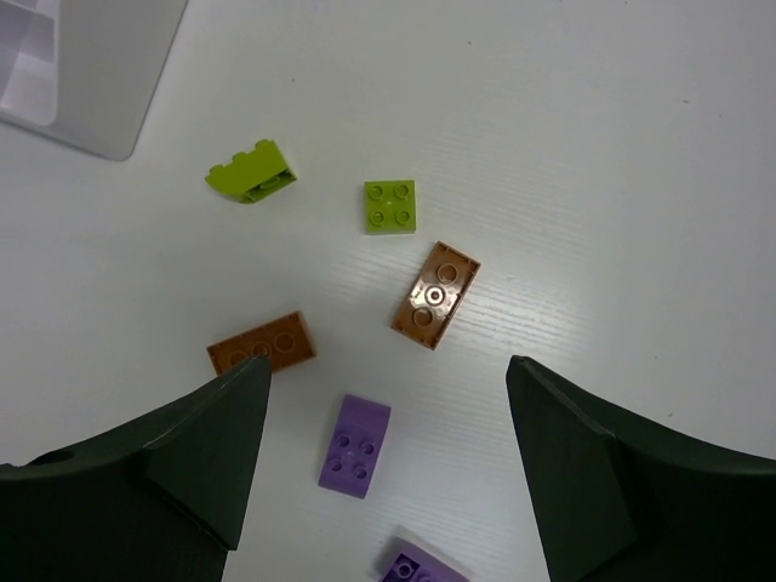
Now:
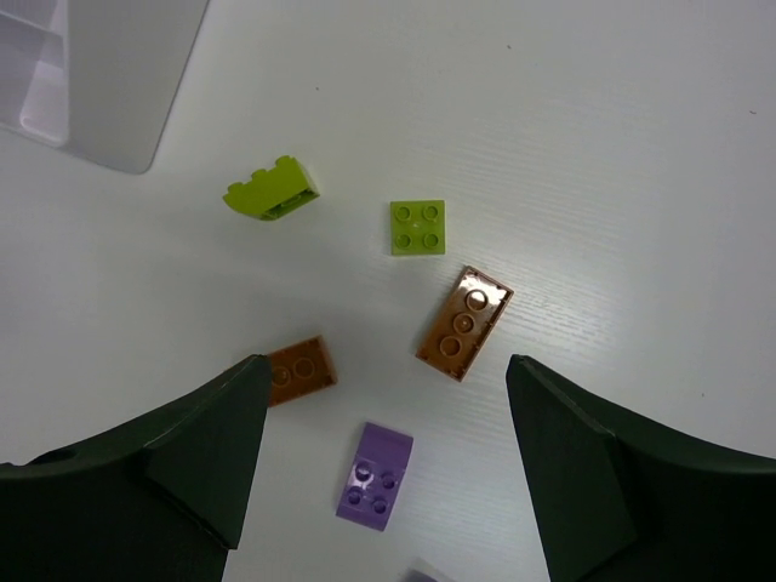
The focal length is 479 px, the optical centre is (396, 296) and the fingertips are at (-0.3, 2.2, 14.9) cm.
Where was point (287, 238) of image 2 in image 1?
[266, 219]
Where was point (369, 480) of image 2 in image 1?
[349, 448]
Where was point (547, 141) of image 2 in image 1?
[505, 127]
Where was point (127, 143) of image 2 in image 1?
[110, 131]
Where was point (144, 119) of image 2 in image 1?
[127, 107]
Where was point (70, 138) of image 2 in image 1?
[58, 117]
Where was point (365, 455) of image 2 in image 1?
[345, 425]
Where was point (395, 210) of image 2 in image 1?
[369, 189]
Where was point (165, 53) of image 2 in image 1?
[147, 45]
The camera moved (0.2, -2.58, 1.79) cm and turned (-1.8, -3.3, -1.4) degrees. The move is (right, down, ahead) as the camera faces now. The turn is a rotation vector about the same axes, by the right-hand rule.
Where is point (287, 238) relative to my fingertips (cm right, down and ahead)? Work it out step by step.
Same point in image 1: (266, 219)
Lens distortion: small
With the camera's turn undone = (266, 219) rotated by (1.8, 3.3, 1.4) degrees = (297, 202)
Disparity in y = 202 − 238 = -36 px
Pixels from centre = 202 − 296 = -94 px
Depth = (focal length × move down − pixels from centre × move ahead) / disparity = (479 × (-2.58) − (-94) × 1.79) / (-36) = (-1235.82 − (-168.26)) / (-36) = -1067.56 / (-36) = 29.7 cm
Right of the camera = (x − centre x) × depth / focal length = (287 − 396) × 29.7 / 479 = -6.8 cm
Down from the camera = (y − centre y) × depth / focal length = (238 − 296) × 29.7 / 479 = -3.6 cm
From the fingertips = (right, down, depth) − fingertips = (-6.8, -3.6, 29.7) − (-0.3, 2.2, 14.9) = (-6.5, -5.8, 14.8) cm
Is that point where the fingertips would close? no
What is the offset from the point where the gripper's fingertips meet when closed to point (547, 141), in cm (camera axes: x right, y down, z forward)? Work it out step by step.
Same point in image 1: (505, 127)
Lens distortion: small
With the camera's turn undone = (505, 127) rotated by (1.8, 3.3, 1.4) degrees = (540, 110)
Disparity in y = 110 − 141 = -31 px
Pixels from centre = 110 − 296 = -186 px
Depth = (focal length × move down − pixels from centre × move ahead) / disparity = (479 × (-2.58) − (-186) × 1.79) / (-31) = (-1235.82 − (-332.94)) / (-31) = -902.88 / (-31) = 29.1 cm
Right of the camera = (x − centre x) × depth / focal length = (547 − 396) × 29.1 / 479 = 9.2 cm
Down from the camera = (y − centre y) × depth / focal length = (141 − 296) × 29.1 / 479 = -9.4 cm
From the fingertips = (right, down, depth) − fingertips = (9.2, -9.4, 29.1) − (-0.3, 2.2, 14.9) = (9.5, -11.6, 14.2) cm
Is that point where the fingertips would close? no
